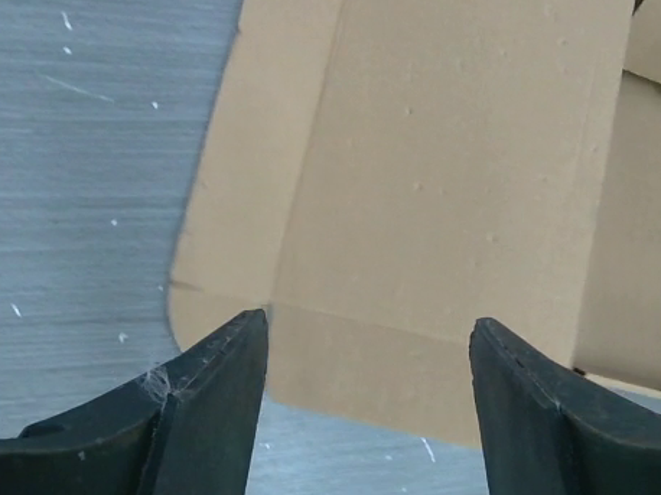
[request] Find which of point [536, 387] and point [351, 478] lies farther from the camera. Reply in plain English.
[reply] I'd go with point [351, 478].
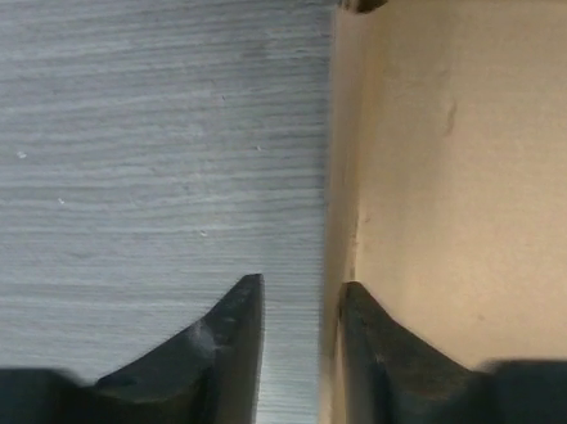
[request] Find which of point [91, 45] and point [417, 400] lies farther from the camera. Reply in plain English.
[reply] I'd go with point [91, 45].
